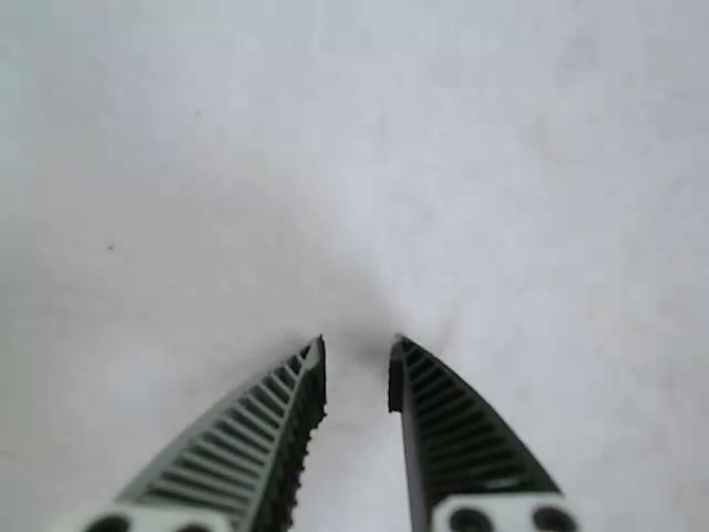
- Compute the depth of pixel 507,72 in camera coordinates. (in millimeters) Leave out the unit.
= 118
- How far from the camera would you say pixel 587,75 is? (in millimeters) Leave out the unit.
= 117
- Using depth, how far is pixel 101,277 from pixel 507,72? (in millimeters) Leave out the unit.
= 113
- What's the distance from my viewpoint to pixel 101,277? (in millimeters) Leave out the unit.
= 129
